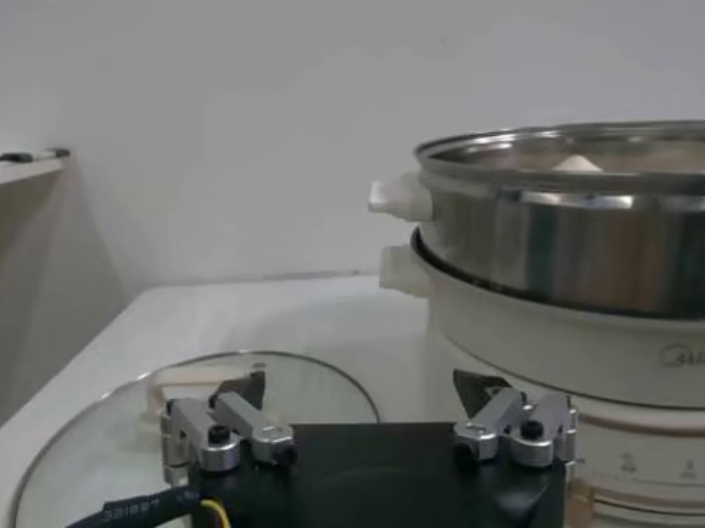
What margin of depth does the spot at <422, 327> have over the spot at <307, 382>? Give it in mm. Answer in a sentence. The depth of the spot at <422, 327> exceeds that of the spot at <307, 382> by 101mm.
What margin of depth does the spot at <286, 188> have over the spot at <623, 152>? Give it in mm. Answer in a sentence. The depth of the spot at <286, 188> exceeds that of the spot at <623, 152> by 240mm.
What margin of depth does the spot at <29, 411> have over the spot at <629, 346>? Give it in mm. Answer in a sentence. The depth of the spot at <29, 411> exceeds that of the spot at <629, 346> by 189mm.
How much distance separates the camera from the spot at <82, 165>? Give it in mm. Answer in a sentence. Along the camera's viewing axis, the spot at <82, 165> is 672mm out.
For the log: distance between the spot at <82, 165> and the spot at <629, 346>? Give it in mm. Answer in a sentence. The real-world distance between the spot at <82, 165> and the spot at <629, 346> is approximately 709mm.
how far apart the spot at <286, 188> and the spot at <29, 411>
Give it in mm. Answer in a sentence. distance from the spot at <286, 188> to the spot at <29, 411> is roughly 415mm
